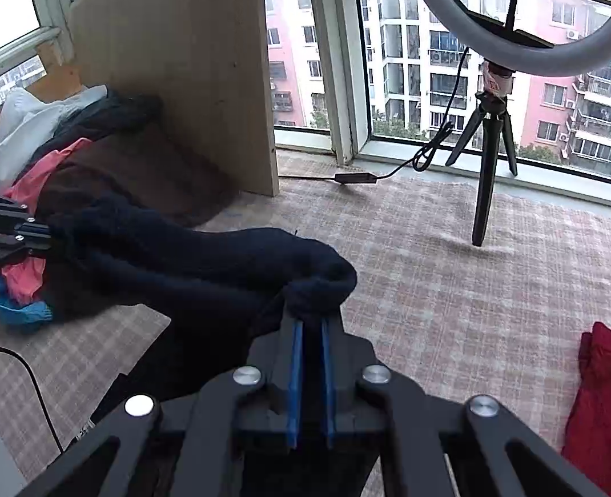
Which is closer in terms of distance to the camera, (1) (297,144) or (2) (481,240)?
(2) (481,240)

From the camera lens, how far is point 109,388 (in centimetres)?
33.8

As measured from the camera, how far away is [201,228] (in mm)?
525

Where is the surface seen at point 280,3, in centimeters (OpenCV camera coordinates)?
(-4.4, -41.1, 49.2)

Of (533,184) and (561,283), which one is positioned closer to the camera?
(561,283)

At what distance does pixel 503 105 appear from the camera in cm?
33.8

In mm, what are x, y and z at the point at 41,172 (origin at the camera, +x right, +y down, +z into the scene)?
(-380, -99, 393)

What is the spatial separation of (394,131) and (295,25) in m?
0.256

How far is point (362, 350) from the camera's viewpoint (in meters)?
0.102

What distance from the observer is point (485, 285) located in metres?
0.372

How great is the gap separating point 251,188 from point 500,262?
0.392m

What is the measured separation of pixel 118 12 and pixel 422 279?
0.709m

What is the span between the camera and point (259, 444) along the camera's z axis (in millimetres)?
76

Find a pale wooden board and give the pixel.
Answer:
(179, 62)

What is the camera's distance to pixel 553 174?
461 millimetres

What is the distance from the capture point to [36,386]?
34.8cm

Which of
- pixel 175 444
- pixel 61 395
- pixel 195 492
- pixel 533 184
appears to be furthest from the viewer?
pixel 533 184

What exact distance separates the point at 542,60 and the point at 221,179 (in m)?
0.485
